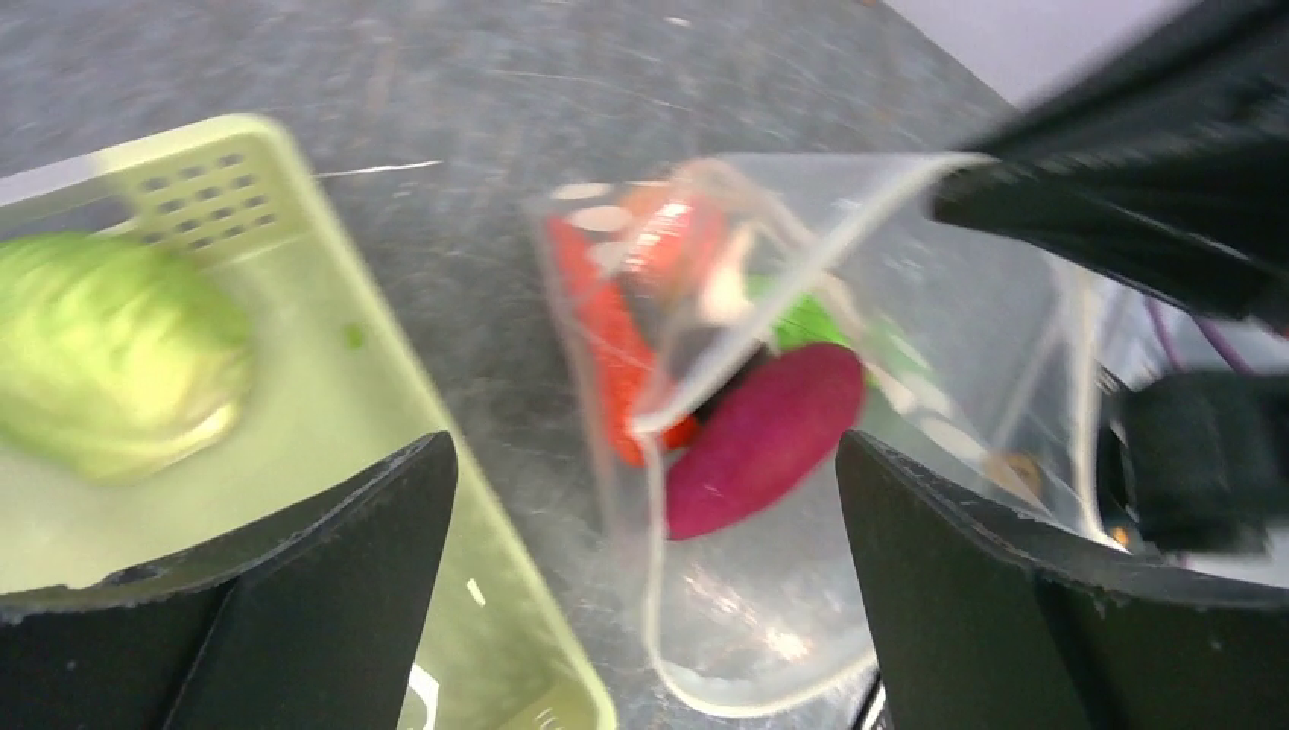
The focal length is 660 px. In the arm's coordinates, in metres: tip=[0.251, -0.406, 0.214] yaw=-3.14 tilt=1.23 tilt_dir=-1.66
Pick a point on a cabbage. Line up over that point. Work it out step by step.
Cabbage: at (122, 330)
Spot straight below the gripper: (554, 530)
Offset right in the image: about -0.163 m
Offset up in the image: about 0.057 m
Image right, in the arm's axes = (cos(yaw), sin(yaw)) = (cos(-3.14), sin(-3.14)) = (-1.000, -0.002)
Image up, in the arm's axes = (-sin(yaw), cos(yaw)) = (0.002, -1.000)
Move = offset right * image right + offset up * image up = -0.163 * (-1.000, -0.002) + 0.057 * (0.002, -1.000) = (0.163, -0.057) m
Goal = tip + move = (0.251, -0.406) + (0.163, -0.057) = (0.414, -0.463) m
Length of the move = sqrt(0.163^2 + (-0.057)^2) = 0.173 m
Lined up before moving (within 0.02 m)? 0.173 >= 0.02, so no
